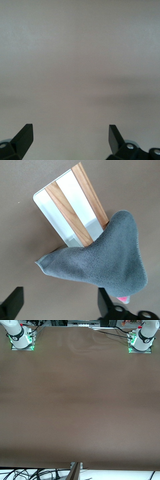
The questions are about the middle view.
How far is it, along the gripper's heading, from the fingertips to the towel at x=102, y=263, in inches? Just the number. 0.5
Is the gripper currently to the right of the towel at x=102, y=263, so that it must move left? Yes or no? no
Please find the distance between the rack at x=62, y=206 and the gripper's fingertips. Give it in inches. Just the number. 4.1
